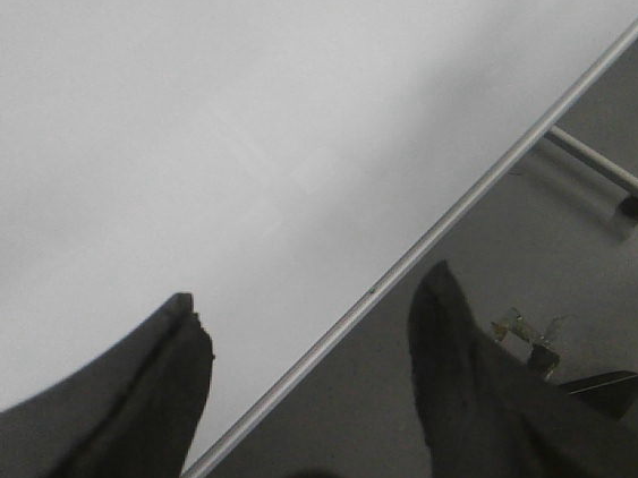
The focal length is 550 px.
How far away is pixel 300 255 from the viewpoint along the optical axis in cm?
42.9

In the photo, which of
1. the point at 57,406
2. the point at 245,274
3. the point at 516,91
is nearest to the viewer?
the point at 57,406

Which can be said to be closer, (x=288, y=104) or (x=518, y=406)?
(x=518, y=406)

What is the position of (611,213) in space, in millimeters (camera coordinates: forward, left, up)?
(1192, -617, 55)

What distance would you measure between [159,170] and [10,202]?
84 mm

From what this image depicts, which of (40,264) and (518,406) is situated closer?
(518,406)

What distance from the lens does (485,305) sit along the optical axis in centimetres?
116.0

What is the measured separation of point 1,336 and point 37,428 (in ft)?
0.998

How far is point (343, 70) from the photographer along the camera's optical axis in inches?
15.42

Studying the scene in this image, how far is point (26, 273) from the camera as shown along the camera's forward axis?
0.327 meters

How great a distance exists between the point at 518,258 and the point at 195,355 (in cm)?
115.9

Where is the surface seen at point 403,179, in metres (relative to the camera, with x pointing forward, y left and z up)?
(0.458, -0.070, 0.049)

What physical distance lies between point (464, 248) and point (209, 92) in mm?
941

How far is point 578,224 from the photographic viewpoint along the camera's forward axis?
46.91 inches

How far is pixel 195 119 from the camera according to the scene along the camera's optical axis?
1.142 ft

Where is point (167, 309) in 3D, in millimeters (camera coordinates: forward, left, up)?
(108, 29, -14)

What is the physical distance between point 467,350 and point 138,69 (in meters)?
0.286

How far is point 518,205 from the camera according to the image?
1.219m

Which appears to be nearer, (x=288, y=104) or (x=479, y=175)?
(x=288, y=104)

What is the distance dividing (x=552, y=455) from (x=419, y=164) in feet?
1.334

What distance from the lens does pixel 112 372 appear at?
0.281 feet

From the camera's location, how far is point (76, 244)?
1.103ft

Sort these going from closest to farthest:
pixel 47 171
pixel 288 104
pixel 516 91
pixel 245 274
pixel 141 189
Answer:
pixel 47 171 → pixel 141 189 → pixel 288 104 → pixel 245 274 → pixel 516 91
